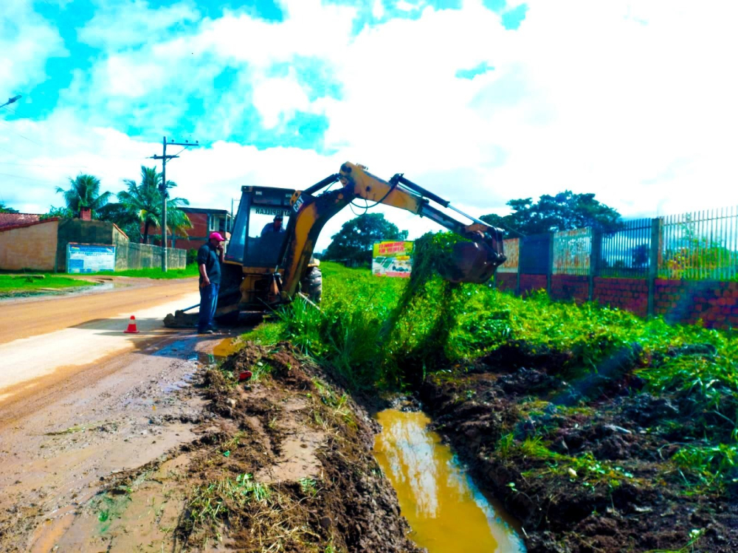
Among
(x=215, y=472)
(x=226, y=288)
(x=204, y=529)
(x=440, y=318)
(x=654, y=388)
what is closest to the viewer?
(x=204, y=529)

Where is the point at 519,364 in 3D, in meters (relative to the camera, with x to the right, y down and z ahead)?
(1.99, 1.17, 7.05)

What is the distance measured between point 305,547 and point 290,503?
37 centimetres

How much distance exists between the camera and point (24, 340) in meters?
7.97

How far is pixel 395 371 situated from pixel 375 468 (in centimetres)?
301

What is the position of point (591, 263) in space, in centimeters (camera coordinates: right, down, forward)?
(532, -31, 1272)

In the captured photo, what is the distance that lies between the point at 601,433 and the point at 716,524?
4.54 feet

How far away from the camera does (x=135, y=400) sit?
4.91m

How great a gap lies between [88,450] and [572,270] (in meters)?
12.5

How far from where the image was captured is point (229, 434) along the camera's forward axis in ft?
13.0

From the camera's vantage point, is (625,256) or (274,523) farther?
(625,256)

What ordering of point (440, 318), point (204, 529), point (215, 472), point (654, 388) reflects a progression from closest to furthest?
1. point (204, 529)
2. point (215, 472)
3. point (654, 388)
4. point (440, 318)

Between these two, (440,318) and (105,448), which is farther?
(440,318)

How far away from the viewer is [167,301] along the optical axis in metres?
16.0

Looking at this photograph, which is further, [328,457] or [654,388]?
[654,388]

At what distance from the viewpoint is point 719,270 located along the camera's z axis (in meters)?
9.03

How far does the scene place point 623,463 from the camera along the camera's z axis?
12.8 ft

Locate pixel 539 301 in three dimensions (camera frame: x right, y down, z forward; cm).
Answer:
(428, 64, 1332)

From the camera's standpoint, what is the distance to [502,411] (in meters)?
5.38

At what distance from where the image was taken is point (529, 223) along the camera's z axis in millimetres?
37906

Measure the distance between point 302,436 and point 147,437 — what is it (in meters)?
1.15

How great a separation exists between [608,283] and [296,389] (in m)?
8.96

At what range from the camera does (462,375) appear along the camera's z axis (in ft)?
22.9
